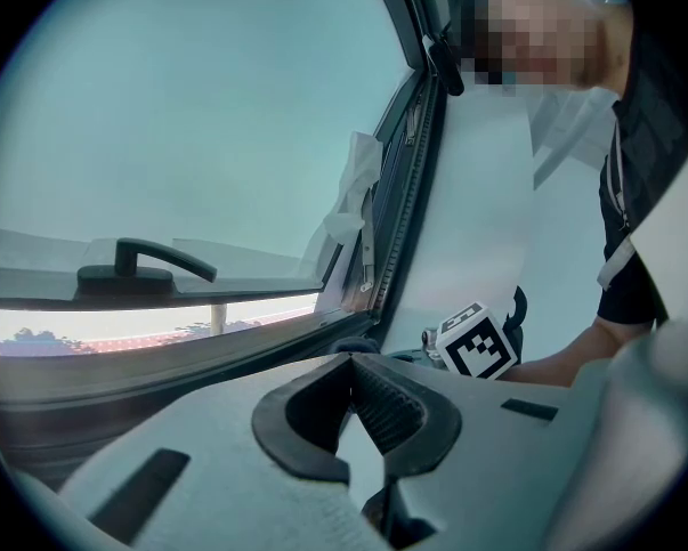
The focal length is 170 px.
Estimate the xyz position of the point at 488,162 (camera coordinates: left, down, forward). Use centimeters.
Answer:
(-36.0, -27.8, 30.0)

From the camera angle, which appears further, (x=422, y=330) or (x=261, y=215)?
(x=422, y=330)

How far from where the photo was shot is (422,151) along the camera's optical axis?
34.0cm

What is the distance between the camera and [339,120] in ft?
0.916

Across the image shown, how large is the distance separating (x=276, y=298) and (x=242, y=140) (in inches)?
10.96

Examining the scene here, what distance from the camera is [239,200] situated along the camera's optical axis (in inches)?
8.85

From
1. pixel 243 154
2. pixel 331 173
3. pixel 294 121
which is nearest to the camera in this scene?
pixel 243 154

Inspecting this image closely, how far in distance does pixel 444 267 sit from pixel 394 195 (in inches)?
8.24

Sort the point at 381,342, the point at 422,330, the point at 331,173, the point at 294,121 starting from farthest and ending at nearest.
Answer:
the point at 381,342
the point at 422,330
the point at 331,173
the point at 294,121

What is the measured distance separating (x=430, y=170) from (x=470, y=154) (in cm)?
12.1

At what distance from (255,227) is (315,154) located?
0.590ft

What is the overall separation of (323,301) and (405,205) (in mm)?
350

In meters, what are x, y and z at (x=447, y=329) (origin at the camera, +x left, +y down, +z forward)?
(-0.111, 0.059, 0.164)

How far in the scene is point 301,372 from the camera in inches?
3.22

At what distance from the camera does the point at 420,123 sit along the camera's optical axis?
33.6cm

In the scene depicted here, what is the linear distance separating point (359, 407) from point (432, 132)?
0.568m

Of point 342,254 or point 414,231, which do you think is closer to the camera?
point 414,231

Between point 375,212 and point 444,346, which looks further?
point 375,212

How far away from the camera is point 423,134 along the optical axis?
0.332 m

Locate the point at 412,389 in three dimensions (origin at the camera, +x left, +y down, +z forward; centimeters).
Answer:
(-2.9, 5.0, 6.5)

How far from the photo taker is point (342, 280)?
48.0 centimetres

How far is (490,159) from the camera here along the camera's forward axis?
0.297m

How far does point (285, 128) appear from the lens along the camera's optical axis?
8.49 inches
